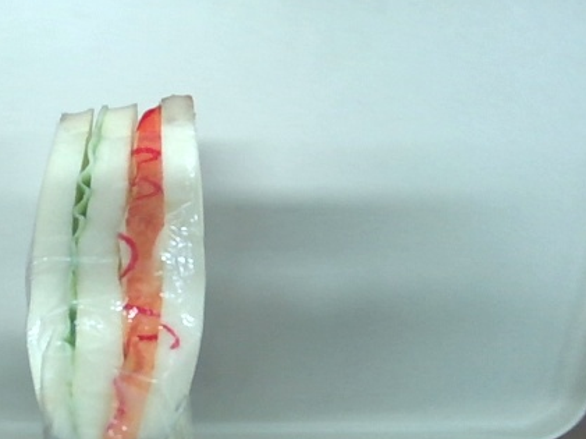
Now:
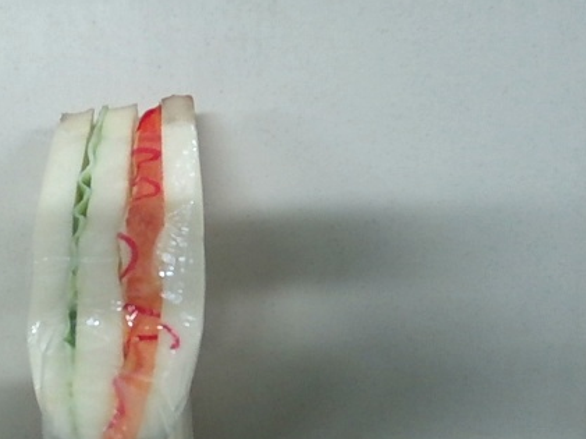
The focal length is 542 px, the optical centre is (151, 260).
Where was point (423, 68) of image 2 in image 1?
[483, 65]
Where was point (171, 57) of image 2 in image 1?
[299, 39]
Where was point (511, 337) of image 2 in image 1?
[517, 274]
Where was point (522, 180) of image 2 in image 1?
[542, 155]
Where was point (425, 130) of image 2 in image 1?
[477, 112]
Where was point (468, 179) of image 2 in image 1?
[503, 151]
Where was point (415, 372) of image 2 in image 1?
[444, 295]
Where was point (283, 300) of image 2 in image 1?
[355, 232]
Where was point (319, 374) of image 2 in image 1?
[373, 291]
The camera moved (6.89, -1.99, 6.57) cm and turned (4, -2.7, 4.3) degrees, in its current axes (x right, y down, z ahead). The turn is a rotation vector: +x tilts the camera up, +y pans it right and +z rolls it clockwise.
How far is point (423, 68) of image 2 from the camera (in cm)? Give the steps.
In image 1: (483, 65)
Lens distortion: small
Corrected for the turn = (483, 65) rotated by (-4, 2.7, -4.3) degrees = (496, 76)
Parallax in x = 496 - 423 = 73 px
Pixels from centre = 496 - 151 = 345 px
Depth = (focal length * move right - pixels from centre * move ahead) / parallax = (542 * 6.89 - 345 * 6.57) / 73 = (3734.38 - 2266.65) / 73 = 1467.73 / 73 = 20.1 cm
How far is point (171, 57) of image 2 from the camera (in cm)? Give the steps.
In image 1: (299, 39)
Lens distortion: small
Corrected for the turn = (299, 39) rotated by (-4, 2.7, -4.3) degrees = (307, 68)
Parallax in x = 307 - 171 = 136 px
Pixels from centre = 307 - 151 = 156 px
Depth = (focal length * move right - pixels from centre * move ahead) / parallax = (542 * 6.89 - 156 * 6.57) / 136 = (3734.38 - 1024.92) / 136 = 2709.46 / 136 = 19.9 cm
